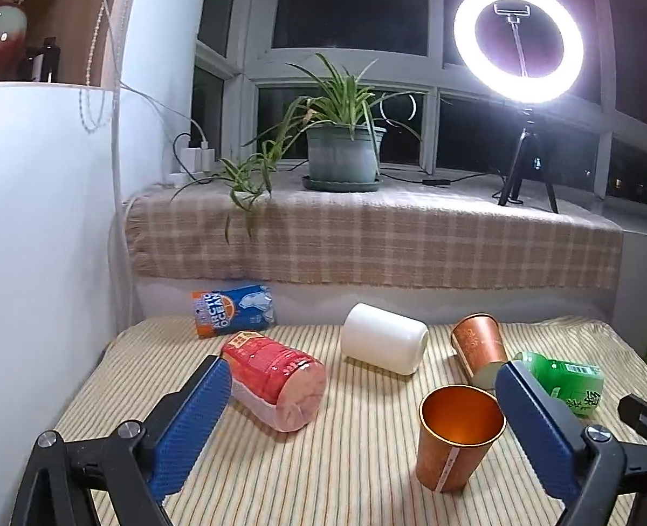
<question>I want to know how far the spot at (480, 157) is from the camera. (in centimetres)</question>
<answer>115.9 centimetres</answer>
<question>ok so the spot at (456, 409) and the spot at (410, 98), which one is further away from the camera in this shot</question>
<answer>the spot at (410, 98)</answer>
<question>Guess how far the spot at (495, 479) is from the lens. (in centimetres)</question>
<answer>23.2 centimetres</answer>
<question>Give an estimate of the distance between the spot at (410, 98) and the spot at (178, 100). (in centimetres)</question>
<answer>83.2 centimetres</answer>
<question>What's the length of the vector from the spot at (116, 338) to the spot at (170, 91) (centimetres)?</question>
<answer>50.2 centimetres</answer>
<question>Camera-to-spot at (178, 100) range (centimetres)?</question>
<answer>64.3 centimetres</answer>
